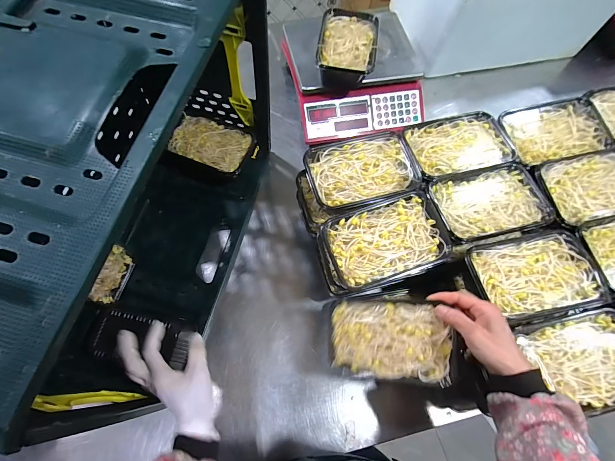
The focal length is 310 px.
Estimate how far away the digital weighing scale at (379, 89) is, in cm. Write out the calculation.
Endpoints: (294, 87), (420, 62)
True size ≈ 32.0 cm
Size in the image = √((420 - 294)² + (87 - 62)²) = 128 px
Depth = focal length · true size / size in the image = 310 · 32.0 / 128 = 77.5 cm
